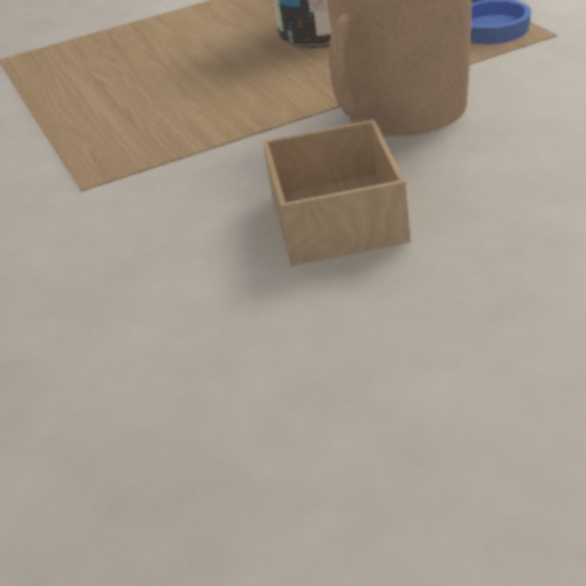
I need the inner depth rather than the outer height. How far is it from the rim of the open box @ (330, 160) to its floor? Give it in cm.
3.7
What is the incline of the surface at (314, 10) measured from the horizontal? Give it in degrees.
90
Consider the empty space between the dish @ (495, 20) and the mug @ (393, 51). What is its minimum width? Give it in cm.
7.3
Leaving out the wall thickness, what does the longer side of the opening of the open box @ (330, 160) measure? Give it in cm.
7.7
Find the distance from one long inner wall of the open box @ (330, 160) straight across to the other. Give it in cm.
6.5
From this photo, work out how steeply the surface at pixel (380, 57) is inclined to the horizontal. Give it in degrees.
87
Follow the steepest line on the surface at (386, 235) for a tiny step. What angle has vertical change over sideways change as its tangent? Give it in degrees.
90
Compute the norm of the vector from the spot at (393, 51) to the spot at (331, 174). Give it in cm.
9.0
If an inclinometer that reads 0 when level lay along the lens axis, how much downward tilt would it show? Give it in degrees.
35
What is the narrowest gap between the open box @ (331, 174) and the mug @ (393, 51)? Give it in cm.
3.1
